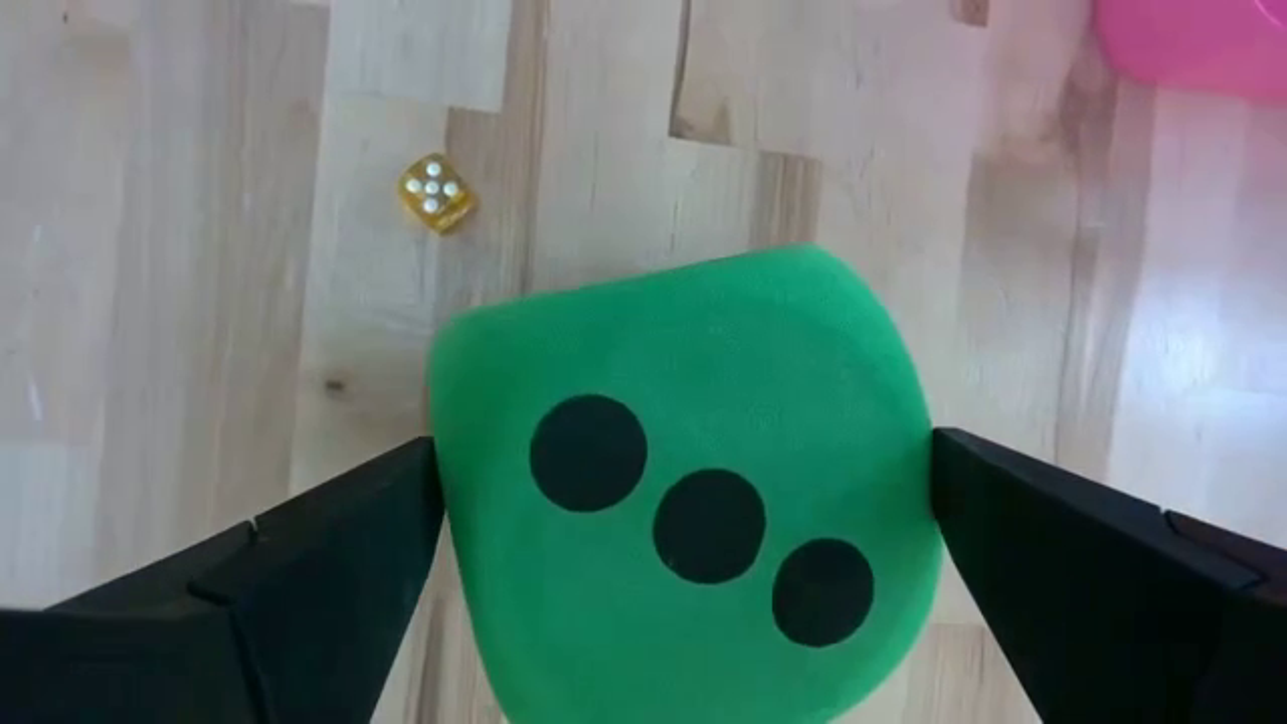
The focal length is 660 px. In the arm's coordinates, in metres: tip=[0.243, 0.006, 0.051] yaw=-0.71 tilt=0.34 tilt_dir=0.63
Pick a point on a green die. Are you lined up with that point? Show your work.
Green die: pixel (680, 421)
Where the gripper would land: (705, 471)
Offset right in the image ≈ -0.005 m
Offset up in the image ≈ 0.009 m
Image right, in the arm's axes = (cos(yaw), sin(yaw)) = (cos(-0.71), sin(-0.71)) = (0.758, -0.652)
Image up, in the arm's axes = (-sin(yaw), cos(yaw)) = (0.652, 0.758)
Move = offset right * image right + offset up * image up = -0.005 * (0.758, -0.652) + 0.009 * (0.652, 0.758) = (0.002, 0.010) m
Target = tip + move = (0.243, 0.006) + (0.002, 0.010) = (0.245, 0.016) m
Distance to move = sqrt(0.002^2 + 0.010^2) = 0.010 m
Lined up (within 0.02 m)? 0.010 < 0.02, so yes
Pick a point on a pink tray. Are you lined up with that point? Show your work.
Pink tray: pixel (1187, 43)
Where the gripper would land: (705, 471)
Offset right in the image ≈ 0.143 m
Offset up in the image ≈ 0.103 m
Image right, in the arm's axes = (cos(yaw), sin(yaw)) = (cos(-0.71), sin(-0.71)) = (0.758, -0.652)
Image up, in the arm's axes = (-sin(yaw), cos(yaw)) = (0.652, 0.758)
Move = offset right * image right + offset up * image up = 0.143 * (0.758, -0.652) + 0.103 * (0.652, 0.758) = (0.176, -0.015) m
Target = tip + move = (0.243, 0.006) + (0.176, -0.015) = (0.419, -0.009) m
Distance to move = sqrt(0.176^2 + (-0.015)^2) = 0.177 m
Lined up (within 0.02 m)? 0.177 >= 0.02, so no
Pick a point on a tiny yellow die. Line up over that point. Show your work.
Tiny yellow die: pixel (435, 194)
Where the gripper would land: (705, 471)
Offset right in the image ≈ -0.055 m
Offset up in the image ≈ 0.055 m
Image right, in the arm's axes = (cos(yaw), sin(yaw)) = (cos(-0.71), sin(-0.71)) = (0.758, -0.652)
Image up, in the arm's axes = (-sin(yaw), cos(yaw)) = (0.652, 0.758)
Move = offset right * image right + offset up * image up = -0.055 * (0.758, -0.652) + 0.055 * (0.652, 0.758) = (-0.006, 0.078) m
Target = tip + move = (0.243, 0.006) + (-0.006, 0.078) = (0.237, 0.084) m
Distance to move = sqrt((-0.006)^2 + 0.078^2) = 0.078 m
Lined up to begin with (within 0.02 m)? 0.078 >= 0.02, so no
